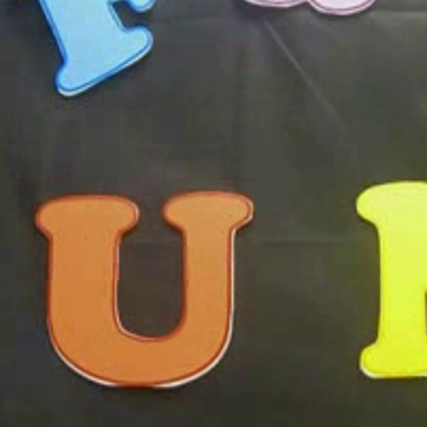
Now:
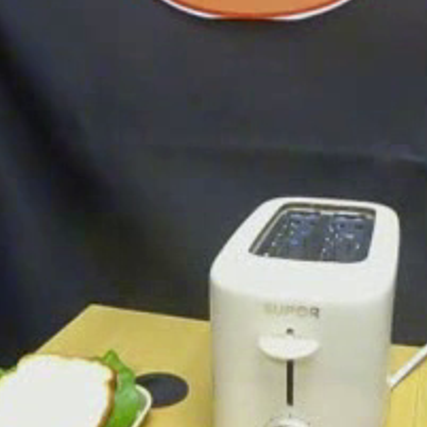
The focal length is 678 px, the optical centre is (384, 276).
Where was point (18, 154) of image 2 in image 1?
out of view
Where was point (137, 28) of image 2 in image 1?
[59, 391]
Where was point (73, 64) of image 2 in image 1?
[15, 414]
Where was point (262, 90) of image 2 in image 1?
out of view
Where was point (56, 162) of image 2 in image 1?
out of view
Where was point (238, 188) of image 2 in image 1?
out of view
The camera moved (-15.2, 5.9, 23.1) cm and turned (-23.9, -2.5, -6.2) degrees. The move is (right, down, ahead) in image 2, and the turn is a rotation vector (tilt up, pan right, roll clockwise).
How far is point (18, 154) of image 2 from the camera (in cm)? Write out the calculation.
Match in image 1: out of view, so can't triangulate
Depth by eye ≈ 66.1 cm
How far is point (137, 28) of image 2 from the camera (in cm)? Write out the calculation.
Match in image 1: (59, 391)
Lens distortion: too large to triangulate
Depth by eye ≈ 62.7 cm
